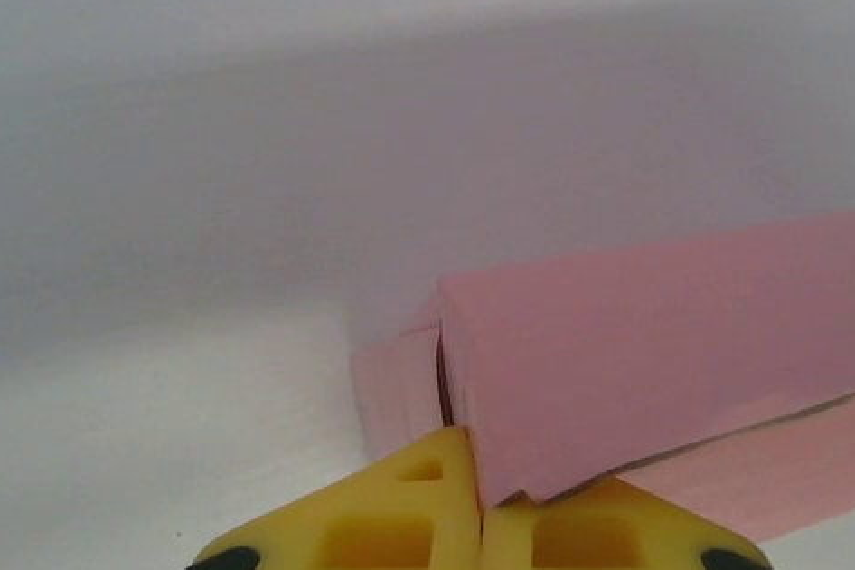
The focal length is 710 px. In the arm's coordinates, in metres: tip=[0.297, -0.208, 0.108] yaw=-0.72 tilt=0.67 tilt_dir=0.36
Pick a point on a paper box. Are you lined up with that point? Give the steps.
Paper box: at (758, 330)
Going straight down, the gripper lands at: (363, 388)
Gap right in the picture ≈ 0.037 m
Gap up in the picture ≈ 0.018 m
Picture right, in the arm's axes = (cos(yaw), sin(yaw)) = (cos(-0.72), sin(-0.72)) = (0.752, -0.659)
Picture up, in the arm's axes = (-sin(yaw), cos(yaw)) = (0.659, 0.752)
Move = gap right * picture right + gap up * picture up = 0.037 * (0.752, -0.659) + 0.018 * (0.659, 0.752) = (0.040, -0.011) m
Goal = tip + move = (0.297, -0.208) + (0.040, -0.011) = (0.337, -0.219) m
Length of the move = sqrt(0.040^2 + (-0.011)^2) = 0.041 m
Lined up (within 0.02 m)? 0.041 >= 0.02, so no
